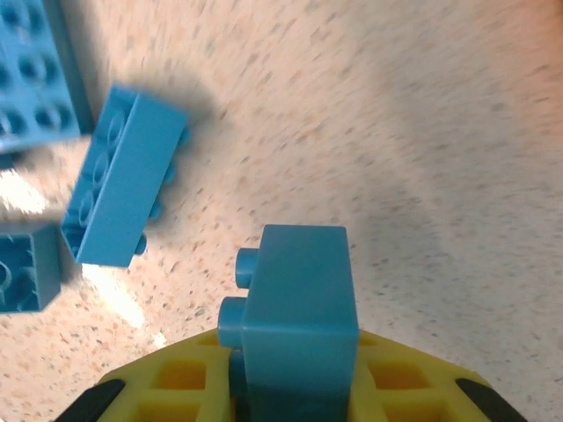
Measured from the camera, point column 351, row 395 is 6.3 cm away.
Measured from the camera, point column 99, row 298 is 15.8 cm away.
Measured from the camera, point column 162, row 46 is 14.2 cm away.
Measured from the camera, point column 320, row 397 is 6.6 cm away.
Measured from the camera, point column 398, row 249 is 18.5 cm away.
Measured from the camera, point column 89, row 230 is 11.8 cm away.
